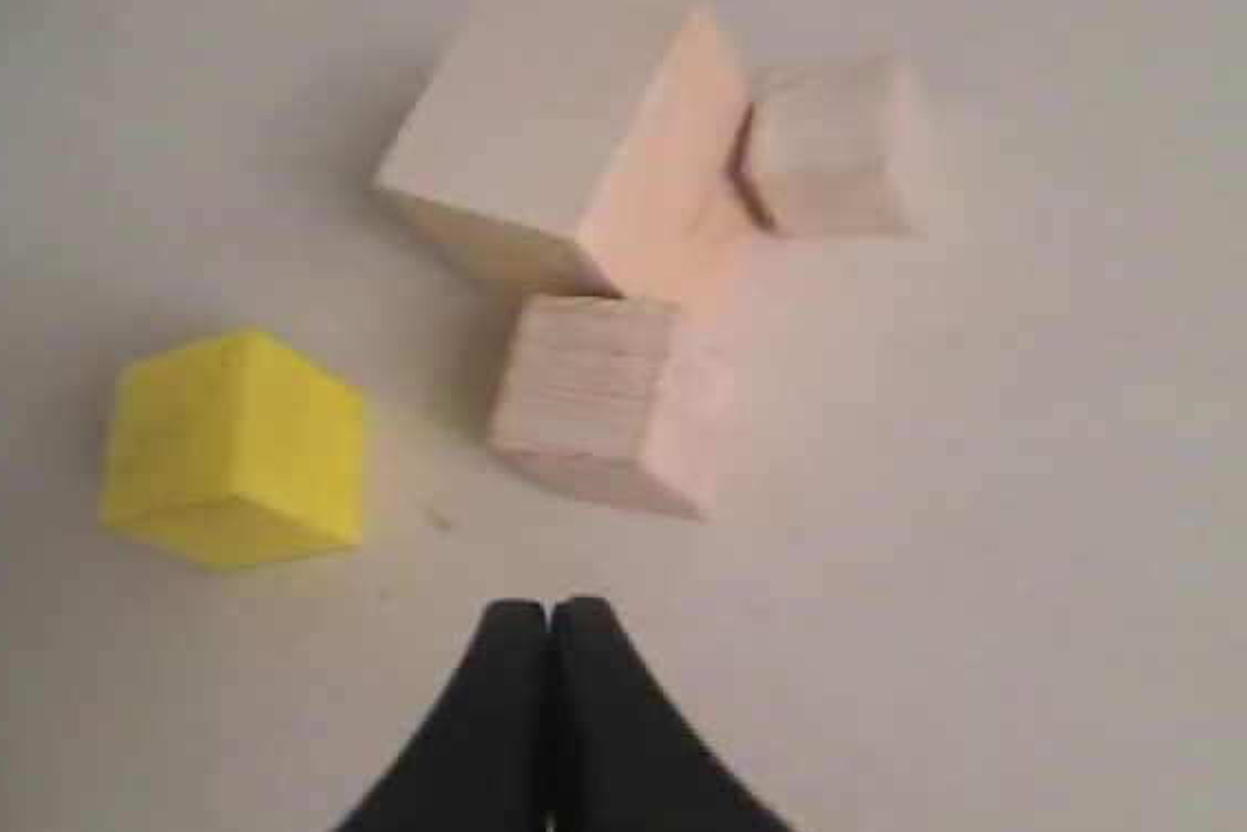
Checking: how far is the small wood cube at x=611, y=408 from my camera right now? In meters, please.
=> 0.293 meters
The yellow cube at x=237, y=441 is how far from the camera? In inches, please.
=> 13.6 inches
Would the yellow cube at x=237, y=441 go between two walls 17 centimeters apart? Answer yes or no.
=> yes
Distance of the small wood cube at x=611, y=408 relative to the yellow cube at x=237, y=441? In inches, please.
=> 5.0 inches
